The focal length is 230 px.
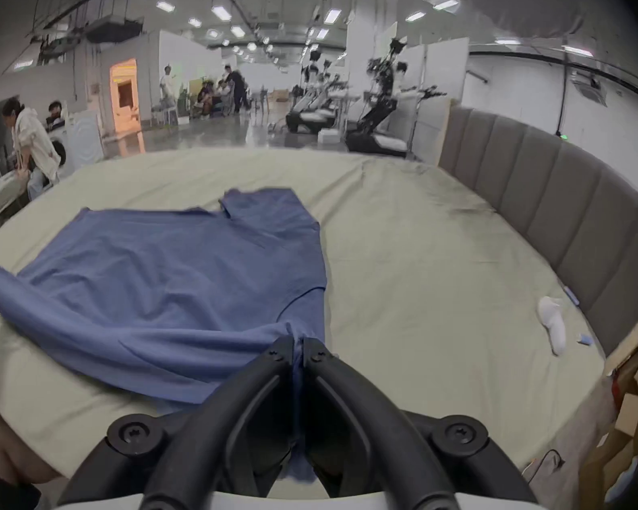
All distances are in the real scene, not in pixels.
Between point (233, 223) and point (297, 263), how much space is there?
166 millimetres

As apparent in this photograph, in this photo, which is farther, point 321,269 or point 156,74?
point 156,74

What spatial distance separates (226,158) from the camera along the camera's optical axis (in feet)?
2.573

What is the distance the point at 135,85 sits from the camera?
4064 mm

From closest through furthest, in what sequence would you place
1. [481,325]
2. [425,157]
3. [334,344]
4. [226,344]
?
[226,344], [334,344], [481,325], [425,157]

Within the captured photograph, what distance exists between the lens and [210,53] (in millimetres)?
4674

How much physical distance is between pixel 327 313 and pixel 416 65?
3.878 metres

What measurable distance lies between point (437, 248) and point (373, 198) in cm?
22.9

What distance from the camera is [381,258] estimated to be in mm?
398

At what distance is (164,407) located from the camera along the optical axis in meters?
0.144

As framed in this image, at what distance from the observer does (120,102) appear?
4.270 metres

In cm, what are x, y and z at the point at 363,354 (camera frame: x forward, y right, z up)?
(25.1, 5.3, -11.7)

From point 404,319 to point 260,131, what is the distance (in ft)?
14.124

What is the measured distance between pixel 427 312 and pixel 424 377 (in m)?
0.104

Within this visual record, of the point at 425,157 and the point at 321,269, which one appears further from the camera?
the point at 425,157

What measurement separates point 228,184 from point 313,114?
12.211 feet

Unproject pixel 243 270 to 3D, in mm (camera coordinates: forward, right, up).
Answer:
(330, -112, -24)

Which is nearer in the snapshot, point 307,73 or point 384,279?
point 384,279

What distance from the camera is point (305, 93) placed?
129.14 inches

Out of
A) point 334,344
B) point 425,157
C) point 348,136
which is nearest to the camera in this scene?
point 334,344

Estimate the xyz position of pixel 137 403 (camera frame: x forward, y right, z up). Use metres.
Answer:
(0.137, -0.164, -0.142)

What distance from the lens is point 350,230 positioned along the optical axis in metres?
0.454

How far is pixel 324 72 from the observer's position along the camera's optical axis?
3.209 metres
